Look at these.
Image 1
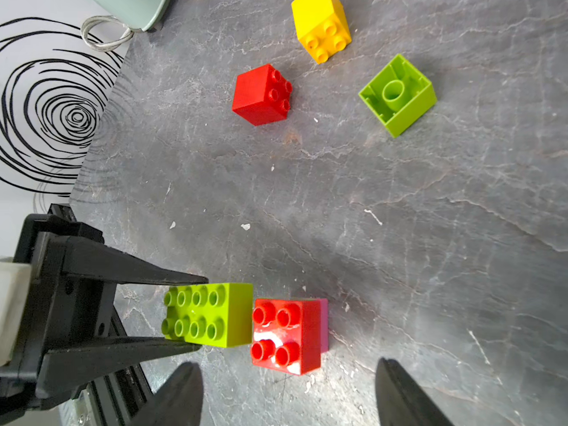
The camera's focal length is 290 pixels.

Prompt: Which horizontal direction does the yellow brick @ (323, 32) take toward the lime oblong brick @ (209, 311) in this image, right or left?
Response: left

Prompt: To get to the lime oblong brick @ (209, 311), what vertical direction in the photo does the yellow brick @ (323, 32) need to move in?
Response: down

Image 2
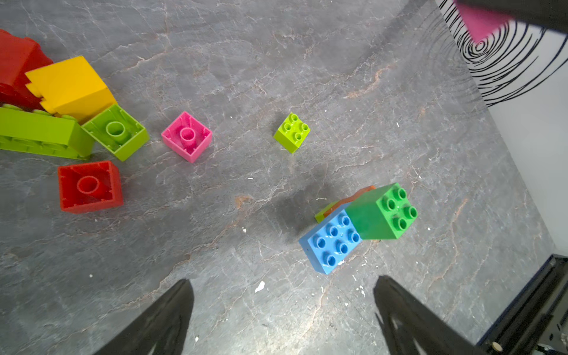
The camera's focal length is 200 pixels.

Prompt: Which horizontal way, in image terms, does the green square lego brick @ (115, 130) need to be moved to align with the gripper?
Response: right

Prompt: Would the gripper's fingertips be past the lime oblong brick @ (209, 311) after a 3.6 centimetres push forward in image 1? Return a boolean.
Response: false

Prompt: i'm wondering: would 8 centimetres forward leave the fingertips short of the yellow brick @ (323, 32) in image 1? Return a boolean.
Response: true

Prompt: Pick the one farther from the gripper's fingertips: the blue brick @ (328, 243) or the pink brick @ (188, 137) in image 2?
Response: the pink brick

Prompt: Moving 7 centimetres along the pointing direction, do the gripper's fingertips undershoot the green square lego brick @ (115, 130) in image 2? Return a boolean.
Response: true

